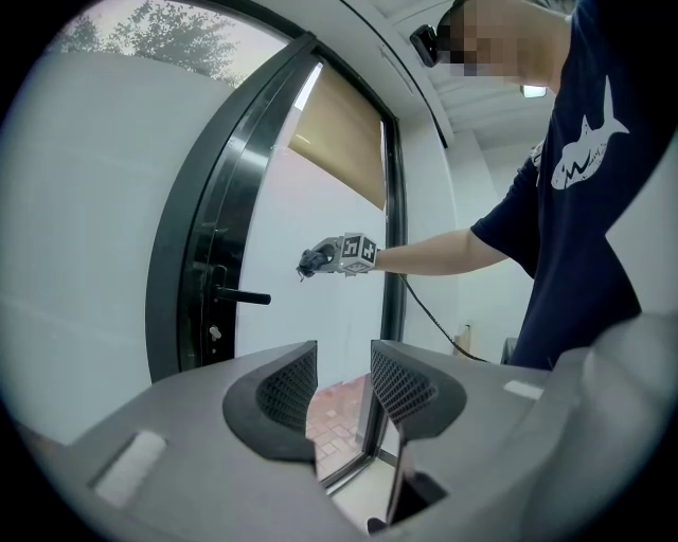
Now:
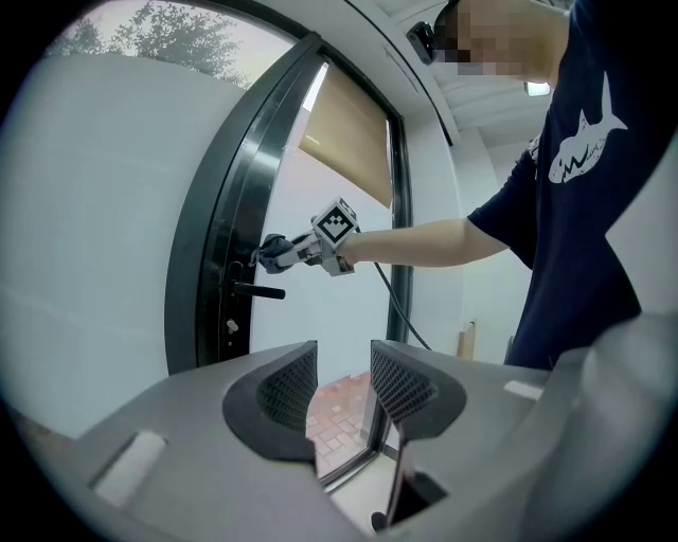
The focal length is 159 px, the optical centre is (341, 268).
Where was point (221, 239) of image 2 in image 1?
[204, 240]
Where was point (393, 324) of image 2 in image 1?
[387, 326]
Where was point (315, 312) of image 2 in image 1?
[304, 318]
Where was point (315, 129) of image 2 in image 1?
[306, 129]
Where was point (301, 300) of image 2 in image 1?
[289, 303]
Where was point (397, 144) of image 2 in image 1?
[392, 146]
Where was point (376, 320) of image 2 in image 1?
[370, 323]
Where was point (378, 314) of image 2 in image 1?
[372, 319]
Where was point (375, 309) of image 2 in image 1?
[368, 313]
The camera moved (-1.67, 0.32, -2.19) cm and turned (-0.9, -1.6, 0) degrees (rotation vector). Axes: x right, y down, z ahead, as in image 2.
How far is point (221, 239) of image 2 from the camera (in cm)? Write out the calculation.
In image 1: (204, 240)
Lens distortion: too large to triangulate
Estimated depth ≈ 30.2 cm
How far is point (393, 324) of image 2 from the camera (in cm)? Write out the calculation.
In image 1: (387, 326)
Lens distortion: small
With the camera's turn undone = (387, 326) rotated by (0.9, 1.6, 0) degrees = (392, 324)
Shift in x = 392 - 393 = -1 px, too small to triangulate
Estimated depth ≈ 89.2 cm
